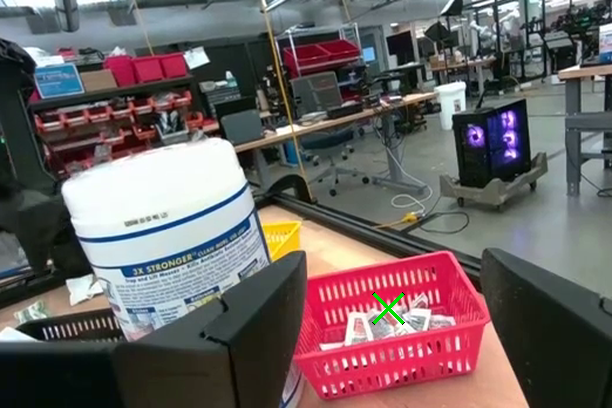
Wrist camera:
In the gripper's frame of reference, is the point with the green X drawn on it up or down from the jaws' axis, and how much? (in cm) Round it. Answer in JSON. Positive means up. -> {"up_cm": -16}
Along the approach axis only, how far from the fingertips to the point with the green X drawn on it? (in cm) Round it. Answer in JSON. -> {"result_cm": 20}
